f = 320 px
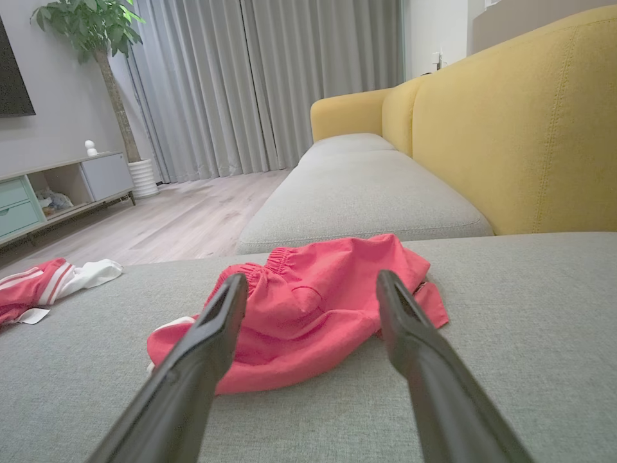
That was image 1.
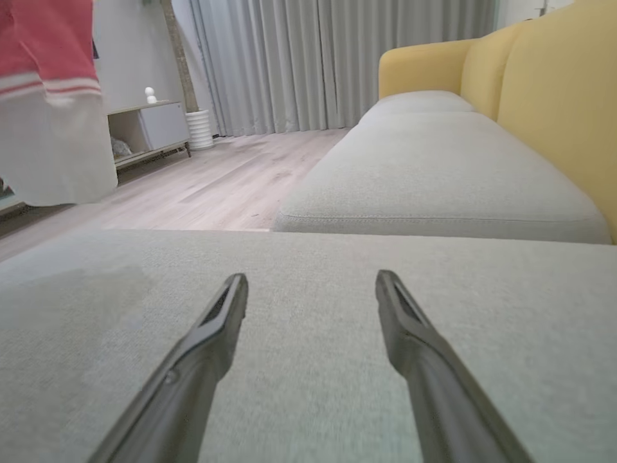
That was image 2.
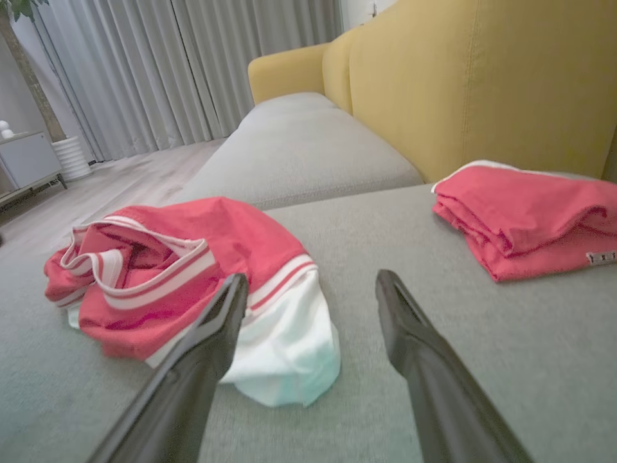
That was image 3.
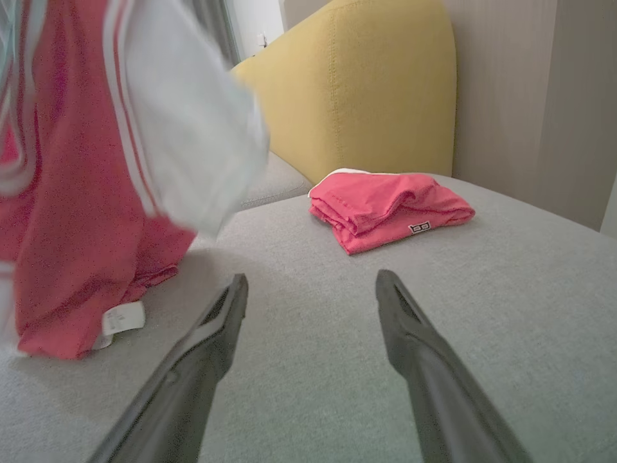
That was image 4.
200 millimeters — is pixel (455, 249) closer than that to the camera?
nope

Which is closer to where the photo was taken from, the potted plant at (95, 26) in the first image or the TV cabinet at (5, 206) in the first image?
The potted plant at (95, 26) in the first image and the TV cabinet at (5, 206) in the first image differ in depth, and the closer of them is the TV cabinet.

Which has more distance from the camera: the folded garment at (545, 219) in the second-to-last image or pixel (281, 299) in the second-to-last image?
Looking at pixel (281, 299) in the second-to-last image and the folded garment at (545, 219) in the second-to-last image, the one further back is the folded garment at (545, 219) in the second-to-last image.

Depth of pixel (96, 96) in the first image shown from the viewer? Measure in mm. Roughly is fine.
In camera coordinates, pixel (96, 96) in the first image shown has a depth of 3109 millimeters.

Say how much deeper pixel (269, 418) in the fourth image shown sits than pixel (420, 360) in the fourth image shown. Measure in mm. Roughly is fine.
The additional distance from the camera to pixel (269, 418) in the fourth image shown, beyond pixel (420, 360) in the fourth image shown, is 119 millimeters.

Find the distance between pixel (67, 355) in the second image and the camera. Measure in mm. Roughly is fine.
From the lens, pixel (67, 355) in the second image is about 236 millimeters away.

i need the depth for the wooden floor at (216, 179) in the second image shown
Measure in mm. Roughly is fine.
Along the camera's viewing axis, the wooden floor at (216, 179) in the second image shown is 2231 millimeters out.

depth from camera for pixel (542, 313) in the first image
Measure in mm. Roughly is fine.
The photo places pixel (542, 313) in the first image at a depth of 273 millimeters.

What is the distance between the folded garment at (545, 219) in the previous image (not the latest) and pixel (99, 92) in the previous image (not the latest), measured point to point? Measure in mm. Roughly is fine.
The direct distance between the folded garment at (545, 219) in the previous image (not the latest) and pixel (99, 92) in the previous image (not the latest) works out to 4229 millimeters.

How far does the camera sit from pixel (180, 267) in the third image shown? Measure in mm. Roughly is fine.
The camera's distance to pixel (180, 267) in the third image shown comes out to 222 millimeters.

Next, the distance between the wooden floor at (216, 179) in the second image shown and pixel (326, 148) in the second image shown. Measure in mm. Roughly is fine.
The estimated distance from pixel (326, 148) in the second image shown to the wooden floor at (216, 179) in the second image shown is 982 millimeters.

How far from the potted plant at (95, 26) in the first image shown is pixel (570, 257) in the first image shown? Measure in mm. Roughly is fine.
From pixel (570, 257) in the first image shown to the potted plant at (95, 26) in the first image shown it is 3657 millimeters.

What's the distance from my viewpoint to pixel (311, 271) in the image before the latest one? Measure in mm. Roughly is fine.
Looking through the camera, pixel (311, 271) in the image before the latest one is about 247 millimeters away.

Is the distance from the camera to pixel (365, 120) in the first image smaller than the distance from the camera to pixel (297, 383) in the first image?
nope

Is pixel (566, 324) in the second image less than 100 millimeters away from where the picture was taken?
nope

